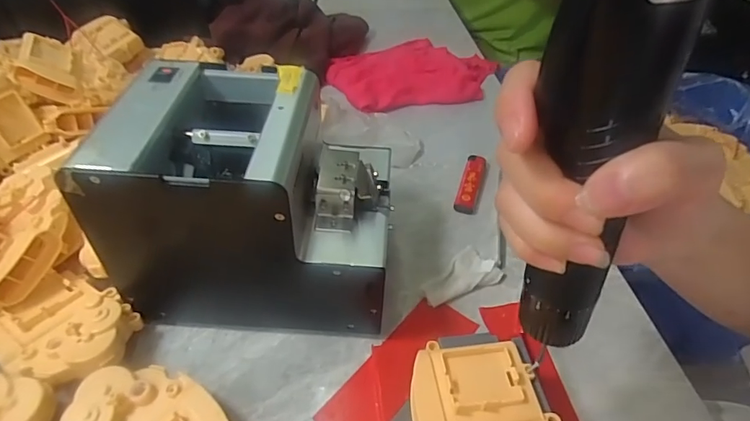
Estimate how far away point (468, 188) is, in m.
0.460
